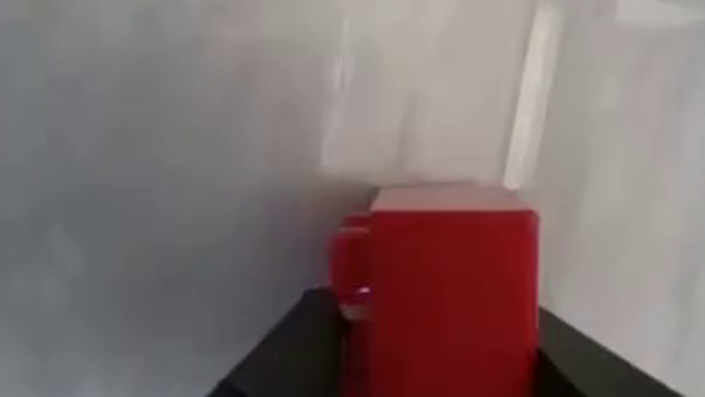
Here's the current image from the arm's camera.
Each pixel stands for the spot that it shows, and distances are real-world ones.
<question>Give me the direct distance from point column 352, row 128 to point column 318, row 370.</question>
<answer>4.5 cm or so.</answer>
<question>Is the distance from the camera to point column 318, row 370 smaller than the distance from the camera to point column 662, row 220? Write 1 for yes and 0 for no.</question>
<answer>1</answer>
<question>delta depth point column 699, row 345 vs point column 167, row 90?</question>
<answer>2.1 cm behind.</answer>
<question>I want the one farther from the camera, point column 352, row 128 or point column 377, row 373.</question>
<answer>Point column 352, row 128 is the more distant one.</answer>
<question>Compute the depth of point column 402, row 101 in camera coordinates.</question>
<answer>I'd say 11.3 cm.</answer>
